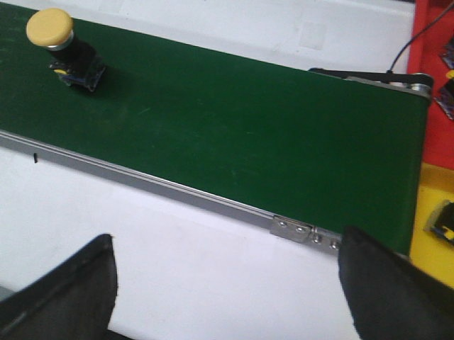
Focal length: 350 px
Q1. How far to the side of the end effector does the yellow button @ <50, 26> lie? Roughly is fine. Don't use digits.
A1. Left: fifteen centimetres

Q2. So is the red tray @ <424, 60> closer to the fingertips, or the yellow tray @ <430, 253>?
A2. The yellow tray

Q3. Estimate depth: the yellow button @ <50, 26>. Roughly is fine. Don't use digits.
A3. Twenty-nine centimetres

